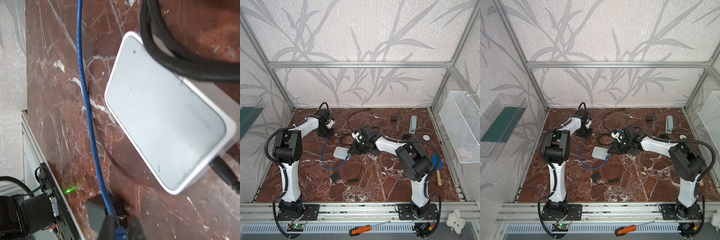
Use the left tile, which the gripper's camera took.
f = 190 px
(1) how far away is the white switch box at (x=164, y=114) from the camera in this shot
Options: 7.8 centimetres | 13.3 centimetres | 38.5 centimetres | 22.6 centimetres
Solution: 13.3 centimetres
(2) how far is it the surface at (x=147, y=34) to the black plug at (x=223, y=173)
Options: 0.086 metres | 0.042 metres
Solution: 0.086 metres
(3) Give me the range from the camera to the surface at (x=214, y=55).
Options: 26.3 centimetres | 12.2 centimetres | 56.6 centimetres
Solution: 12.2 centimetres
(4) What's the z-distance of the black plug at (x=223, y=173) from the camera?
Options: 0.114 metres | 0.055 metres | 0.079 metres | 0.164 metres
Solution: 0.114 metres
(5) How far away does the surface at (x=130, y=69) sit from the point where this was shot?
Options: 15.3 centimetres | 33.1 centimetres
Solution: 15.3 centimetres
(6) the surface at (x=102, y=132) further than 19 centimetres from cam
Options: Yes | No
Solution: Yes
